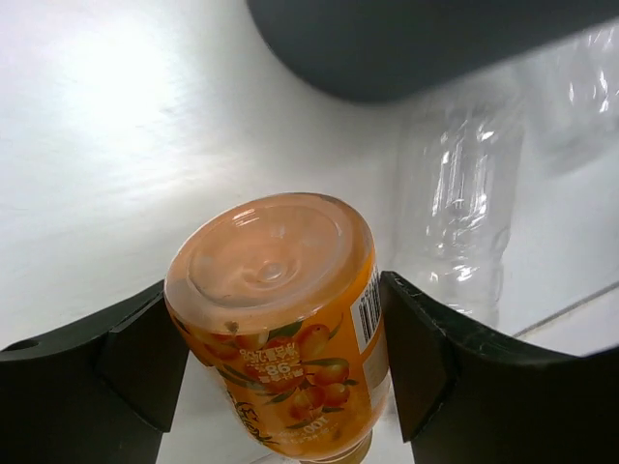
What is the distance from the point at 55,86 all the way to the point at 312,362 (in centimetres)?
19.3

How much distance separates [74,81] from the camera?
0.19 m

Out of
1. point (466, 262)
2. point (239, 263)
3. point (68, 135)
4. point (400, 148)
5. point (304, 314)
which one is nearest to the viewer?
point (304, 314)

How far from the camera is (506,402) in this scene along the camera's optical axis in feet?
0.18

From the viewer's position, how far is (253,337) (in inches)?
3.65

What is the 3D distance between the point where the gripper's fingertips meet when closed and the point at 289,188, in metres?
0.09

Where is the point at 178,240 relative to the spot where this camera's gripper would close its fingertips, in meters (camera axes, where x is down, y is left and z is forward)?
(-0.014, 0.065, 0.065)

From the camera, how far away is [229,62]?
8.43 inches

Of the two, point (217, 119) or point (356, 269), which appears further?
point (217, 119)

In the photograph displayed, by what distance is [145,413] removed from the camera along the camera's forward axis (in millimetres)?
99

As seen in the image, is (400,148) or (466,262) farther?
(466,262)

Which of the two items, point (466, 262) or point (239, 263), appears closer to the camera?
point (239, 263)

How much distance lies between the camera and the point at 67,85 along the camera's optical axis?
0.19 meters

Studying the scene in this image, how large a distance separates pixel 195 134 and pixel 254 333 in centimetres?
15.2

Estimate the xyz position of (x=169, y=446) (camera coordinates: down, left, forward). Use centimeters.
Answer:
(12.5, 7.9, 22.4)

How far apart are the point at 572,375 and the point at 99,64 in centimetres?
23.1

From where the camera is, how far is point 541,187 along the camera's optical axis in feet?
0.93

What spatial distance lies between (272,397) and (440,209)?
196 millimetres

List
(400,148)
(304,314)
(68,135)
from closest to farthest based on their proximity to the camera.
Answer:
(304,314) → (68,135) → (400,148)

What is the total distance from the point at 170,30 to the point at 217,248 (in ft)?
0.49

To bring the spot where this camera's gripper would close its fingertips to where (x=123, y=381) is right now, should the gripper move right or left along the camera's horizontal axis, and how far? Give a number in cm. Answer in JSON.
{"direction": "left", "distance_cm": 3.6}

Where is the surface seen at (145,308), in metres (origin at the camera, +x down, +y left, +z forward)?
(0.019, 0.042, 0.100)

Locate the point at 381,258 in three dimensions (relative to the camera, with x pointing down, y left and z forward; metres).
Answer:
(0.015, -0.052, 0.251)

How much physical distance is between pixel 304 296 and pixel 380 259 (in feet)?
0.53

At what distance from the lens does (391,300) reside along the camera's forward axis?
0.13m

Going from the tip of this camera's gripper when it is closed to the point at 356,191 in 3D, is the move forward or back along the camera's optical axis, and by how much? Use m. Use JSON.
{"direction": "forward", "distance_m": 0.092}

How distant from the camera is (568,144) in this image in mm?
286
